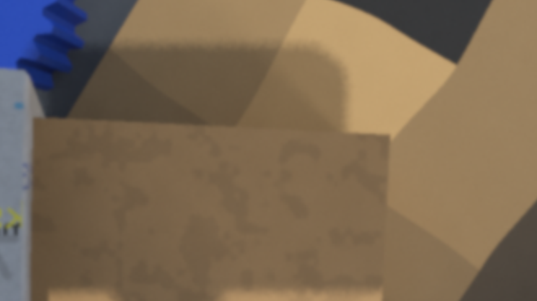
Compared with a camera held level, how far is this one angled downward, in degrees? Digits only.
85
